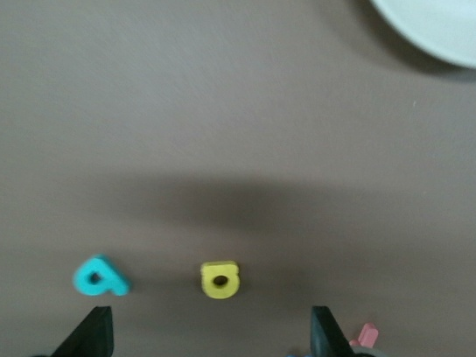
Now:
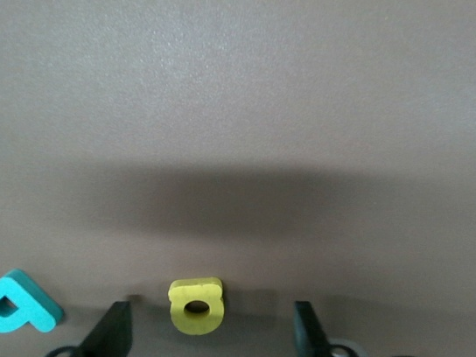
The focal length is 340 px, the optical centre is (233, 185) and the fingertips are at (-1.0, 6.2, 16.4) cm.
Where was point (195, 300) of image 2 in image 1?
[220, 275]
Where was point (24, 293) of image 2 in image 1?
[105, 269]
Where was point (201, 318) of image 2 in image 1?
[223, 288]
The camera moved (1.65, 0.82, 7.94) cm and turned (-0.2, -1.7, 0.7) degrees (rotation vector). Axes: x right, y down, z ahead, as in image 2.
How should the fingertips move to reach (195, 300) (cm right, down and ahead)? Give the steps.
Match in image 1: (220, 275)
Lens distortion: small
Corrected for the turn = (220, 275) rotated by (0.2, 1.7, -0.7) degrees = (231, 274)
Shift in x = 231 − 195 = 36 px
Pixels from centre = 231 − 233 = -2 px
Depth = (focal length × move right − pixels from centre × move ahead) ÷ shift = (340 × 1.65 − (-2) × 7.94) ÷ 36 = (561 − (-15.88)) ÷ 36 = 576.88 ÷ 36 = 16.0 cm
Right of the camera = (x − centre x) × depth ÷ focal length = (195 − 233) × 16.0 ÷ 340 = -1.8 cm
Down from the camera = (y − centre y) × depth ÷ focal length = (300 − 185) × 16.0 ÷ 340 = 5.4 cm
From the fingertips = (right, down, depth) − fingertips = (-1.8, 5.4, 16.0) − (-1.0, 6.2, 16.4) = (-0.8, -0.8, -0.4) cm
Between the fingers? yes
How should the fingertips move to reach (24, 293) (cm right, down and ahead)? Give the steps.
Match in image 1: (105, 269)
Lens distortion: small
Corrected for the turn = (105, 269) rotated by (0.2, 1.7, -0.7) degrees = (118, 268)
Shift in x = 118 − 24 = 94 px
Pixels from centre = 118 − 233 = -115 px
Depth = (focal length × move right − pixels from centre × move ahead) ÷ shift = (340 × 1.65 − (-115) × 7.94) ÷ 94 = (561 − (-913.1)) ÷ 94 = 1474.1 ÷ 94 = 15.7 cm
Right of the camera = (x − centre x) × depth ÷ focal length = (24 − 233) × 15.7 ÷ 340 = -9.7 cm
Down from the camera = (y − centre y) × depth ÷ focal length = (293 − 185) × 15.7 ÷ 340 = 5.0 cm
From the fingertips = (right, down, depth) − fingertips = (-9.7, 5.0, 15.7) − (-1.0, 6.2, 16.4) = (-8.7, -1.2, -0.7) cm
Between the fingers? no
